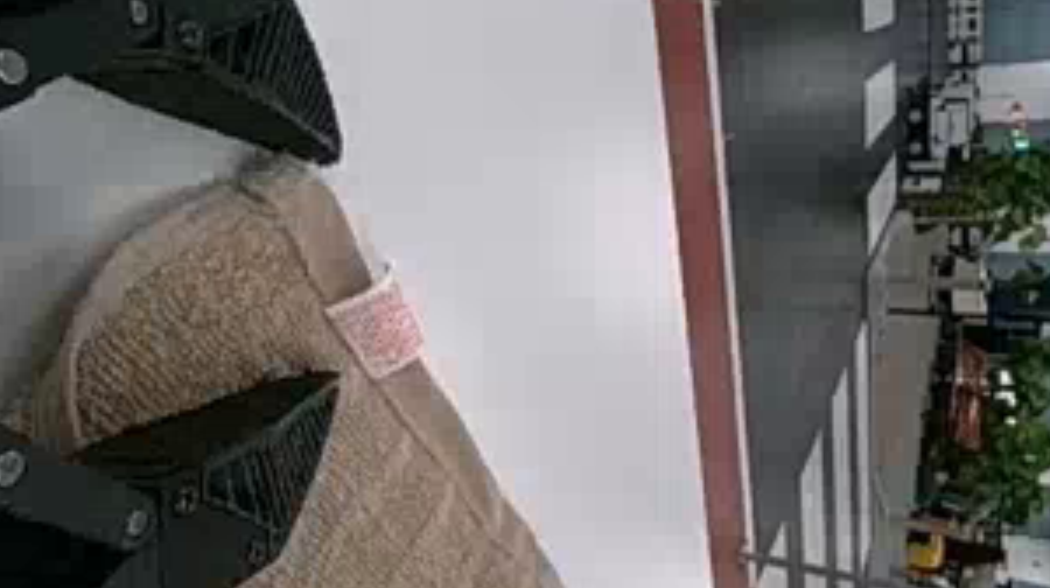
The span of the small pale pink label from edge to edge is 0.8 inches.
The image puts the small pale pink label at a depth of 8.1 inches.
